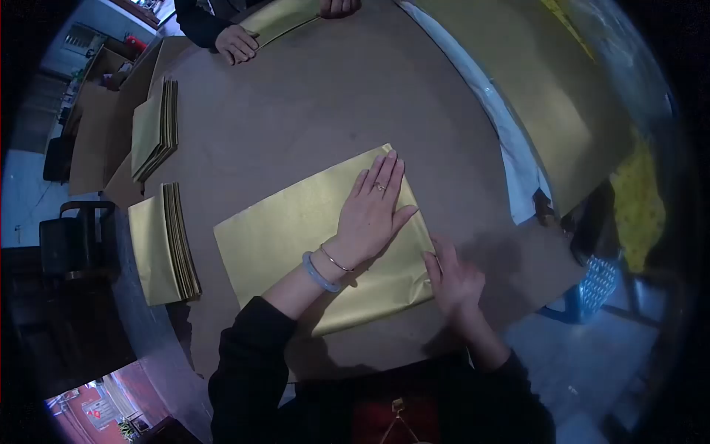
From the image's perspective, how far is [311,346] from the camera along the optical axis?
1.142 feet

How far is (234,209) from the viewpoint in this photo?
14.85 inches

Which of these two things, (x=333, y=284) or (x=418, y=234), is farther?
(x=418, y=234)

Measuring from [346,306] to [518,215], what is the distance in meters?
0.315

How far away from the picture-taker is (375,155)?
334 mm

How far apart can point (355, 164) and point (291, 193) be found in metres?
0.113

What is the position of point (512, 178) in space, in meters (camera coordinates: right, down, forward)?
(0.266, -0.077, 0.290)

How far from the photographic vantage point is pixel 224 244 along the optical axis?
373 mm

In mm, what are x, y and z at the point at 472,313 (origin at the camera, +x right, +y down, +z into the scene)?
(172, 120, 264)

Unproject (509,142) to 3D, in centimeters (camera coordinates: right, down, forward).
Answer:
(25.4, -13.2, 27.1)

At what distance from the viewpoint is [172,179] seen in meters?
0.400

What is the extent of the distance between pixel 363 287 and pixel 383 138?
0.233 m

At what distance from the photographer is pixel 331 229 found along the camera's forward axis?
333 mm

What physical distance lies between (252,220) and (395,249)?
24.1 cm

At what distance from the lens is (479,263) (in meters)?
0.314

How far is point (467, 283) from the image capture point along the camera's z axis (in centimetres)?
26.4

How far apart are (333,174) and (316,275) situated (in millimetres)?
160

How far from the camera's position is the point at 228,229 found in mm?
374

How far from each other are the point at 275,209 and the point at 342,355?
0.887ft
